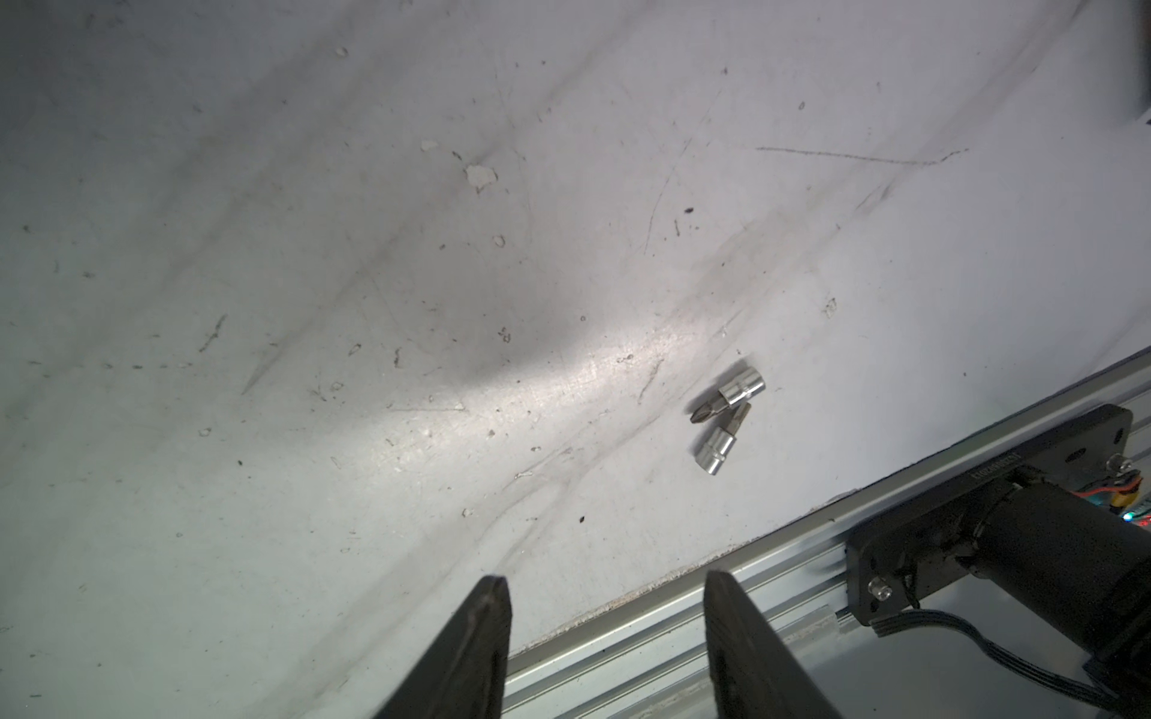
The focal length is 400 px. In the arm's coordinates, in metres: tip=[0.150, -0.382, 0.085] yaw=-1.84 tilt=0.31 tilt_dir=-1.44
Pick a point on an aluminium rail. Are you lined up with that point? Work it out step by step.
Aluminium rail: at (623, 655)
Going straight down, the gripper lands at: (539, 437)
Offset right in the image ≈ 0.039 m
Offset up in the image ≈ -0.128 m
Image right, in the arm's axes = (cos(yaw), sin(yaw)) = (cos(-1.84), sin(-1.84)) = (-0.266, -0.964)
Image up, in the arm's axes = (-sin(yaw), cos(yaw)) = (0.964, -0.266)
Move = offset right * image right + offset up * image up = 0.039 * (-0.266, -0.964) + (-0.128) * (0.964, -0.266) = (-0.134, -0.004) m
Goal = tip + move = (0.150, -0.382) + (-0.134, -0.004) = (0.016, -0.386) m
Distance to move = sqrt((-0.134)^2 + (-0.004)^2) = 0.134 m
Lined up (within 0.02 m)? 0.134 >= 0.02, so no
